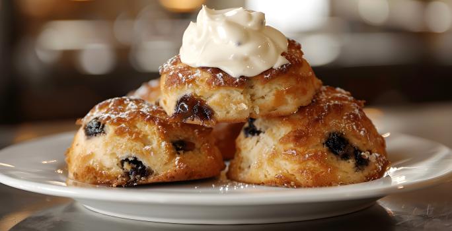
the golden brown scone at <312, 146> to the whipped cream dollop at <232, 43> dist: 5.9 cm.
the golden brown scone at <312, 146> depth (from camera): 40.1 cm.
